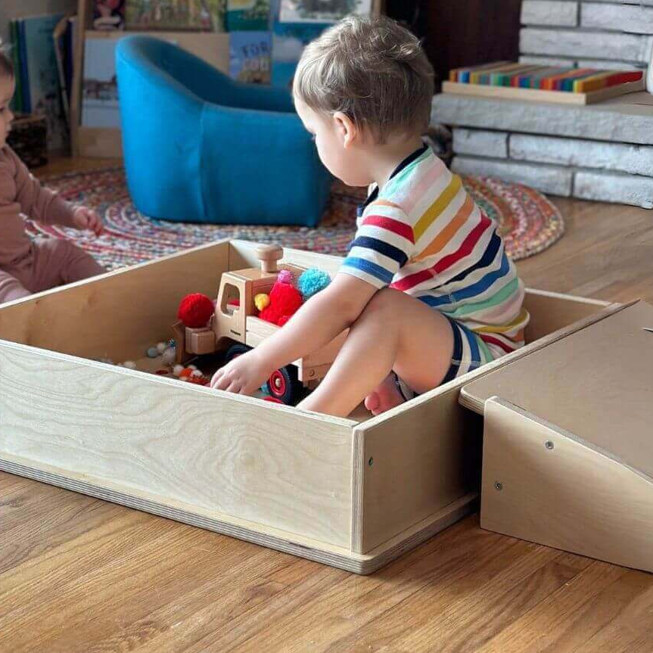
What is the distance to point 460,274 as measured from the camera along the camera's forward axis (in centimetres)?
198

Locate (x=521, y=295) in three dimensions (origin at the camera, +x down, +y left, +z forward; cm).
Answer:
(-5, -30, 208)

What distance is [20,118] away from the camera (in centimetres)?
411

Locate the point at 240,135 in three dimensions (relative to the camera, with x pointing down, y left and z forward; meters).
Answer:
(-0.49, 0.22, 3.44)

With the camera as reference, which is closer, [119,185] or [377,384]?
[377,384]

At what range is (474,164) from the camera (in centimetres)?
423

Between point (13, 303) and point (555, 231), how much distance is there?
1.80 metres

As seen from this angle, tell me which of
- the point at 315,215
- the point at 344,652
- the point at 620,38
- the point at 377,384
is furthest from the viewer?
the point at 620,38

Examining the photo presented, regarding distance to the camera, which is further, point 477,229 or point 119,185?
point 119,185

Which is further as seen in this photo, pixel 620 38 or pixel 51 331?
pixel 620 38

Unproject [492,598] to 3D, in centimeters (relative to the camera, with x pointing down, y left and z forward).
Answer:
(32, -20, 164)

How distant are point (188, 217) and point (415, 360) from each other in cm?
175

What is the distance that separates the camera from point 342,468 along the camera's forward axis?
165 centimetres

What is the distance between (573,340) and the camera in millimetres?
1991

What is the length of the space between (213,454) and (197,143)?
1.82 m

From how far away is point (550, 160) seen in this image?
4.06 m

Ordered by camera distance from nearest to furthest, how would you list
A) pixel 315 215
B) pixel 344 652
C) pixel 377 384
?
pixel 344 652 → pixel 377 384 → pixel 315 215

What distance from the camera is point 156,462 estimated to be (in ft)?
5.97

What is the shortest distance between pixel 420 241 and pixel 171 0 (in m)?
2.75

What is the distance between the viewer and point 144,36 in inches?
145

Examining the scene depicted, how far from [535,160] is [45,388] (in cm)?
251

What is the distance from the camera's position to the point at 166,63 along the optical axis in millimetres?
3712

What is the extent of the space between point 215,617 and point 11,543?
1.08 feet
